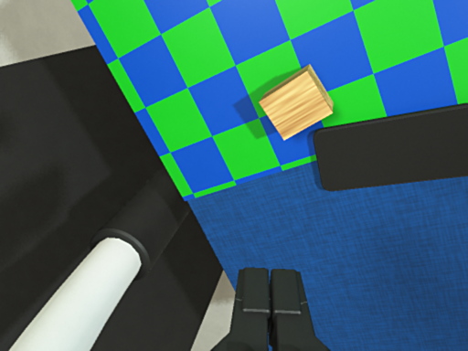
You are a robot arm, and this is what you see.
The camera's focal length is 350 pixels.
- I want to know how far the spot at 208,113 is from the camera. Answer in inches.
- approx. 14.6 inches
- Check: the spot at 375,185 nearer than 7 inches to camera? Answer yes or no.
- no
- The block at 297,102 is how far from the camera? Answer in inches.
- approx. 12.2 inches
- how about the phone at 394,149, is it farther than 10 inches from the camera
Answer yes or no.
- yes
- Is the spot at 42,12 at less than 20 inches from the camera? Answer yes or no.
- no
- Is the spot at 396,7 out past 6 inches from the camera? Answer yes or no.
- yes
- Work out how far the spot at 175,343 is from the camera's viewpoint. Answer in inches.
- approx. 34.0 inches
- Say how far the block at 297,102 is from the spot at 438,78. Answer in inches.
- approx. 4.8 inches
